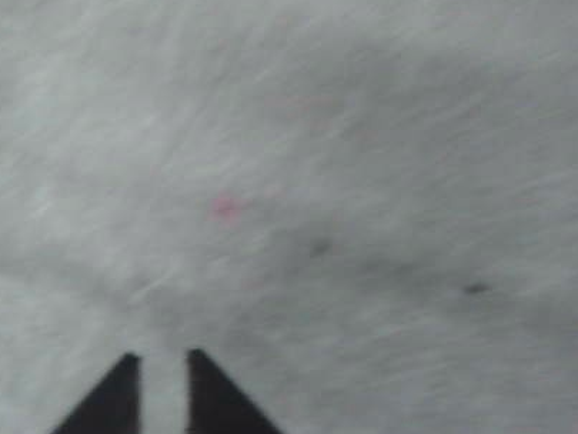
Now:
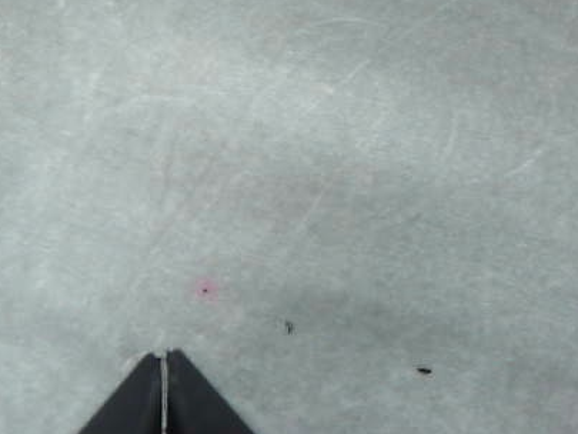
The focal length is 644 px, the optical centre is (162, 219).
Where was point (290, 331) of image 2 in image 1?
[322, 252]
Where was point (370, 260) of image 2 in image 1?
[420, 165]
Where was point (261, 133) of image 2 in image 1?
[288, 21]
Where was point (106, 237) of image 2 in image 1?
[111, 154]
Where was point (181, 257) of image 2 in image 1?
[198, 173]
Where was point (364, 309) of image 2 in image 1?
[413, 222]
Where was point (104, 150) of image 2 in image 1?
[105, 54]
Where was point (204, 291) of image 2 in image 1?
[224, 211]
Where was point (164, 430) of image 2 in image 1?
on the gripper
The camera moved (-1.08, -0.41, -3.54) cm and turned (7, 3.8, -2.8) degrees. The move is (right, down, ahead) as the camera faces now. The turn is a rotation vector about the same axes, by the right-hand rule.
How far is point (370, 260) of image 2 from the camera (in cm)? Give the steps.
Match in image 1: (420, 165)
Lens distortion: small
Without the rotation = (420, 165) rotated by (-7, -3.8, 2.8) degrees = (372, 255)
Disparity in y = 255 - 260 = -5 px, too small to triangulate
Estimated depth ≈ 27.0 cm
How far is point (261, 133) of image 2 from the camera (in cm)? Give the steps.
Match in image 1: (288, 21)
Lens distortion: small
Without the rotation = (288, 21) rotated by (-7, -3.8, 2.8) degrees = (248, 111)
Disparity in y = 111 - 133 = -22 px
Pixels from centre = 111 - 219 = -108 px
Depth = (focal length × move down - pixels from centre × move ahead) / disparity = (644 × (-0.41) - (-108) × (-3.54)) / (-22) = (-264.04 - 382.32) / (-22) = -646.36 / (-22) = 29.4 cm
